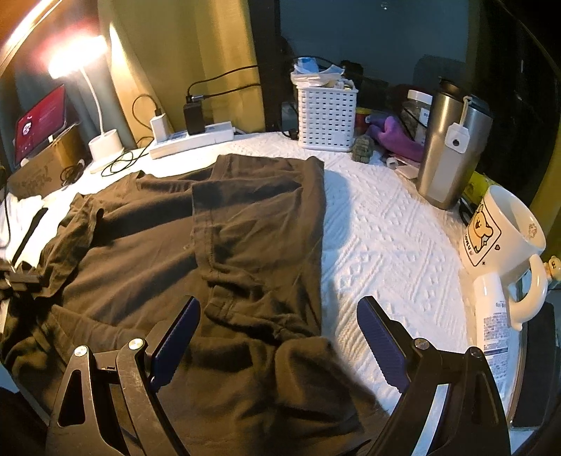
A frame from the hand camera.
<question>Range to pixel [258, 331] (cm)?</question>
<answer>13.6 centimeters.</answer>
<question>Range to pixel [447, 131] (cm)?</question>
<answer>15.9 centimeters.</answer>
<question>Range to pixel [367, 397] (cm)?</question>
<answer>10.5 centimeters.</answer>
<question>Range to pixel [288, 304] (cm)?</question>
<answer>15.1 centimeters.</answer>
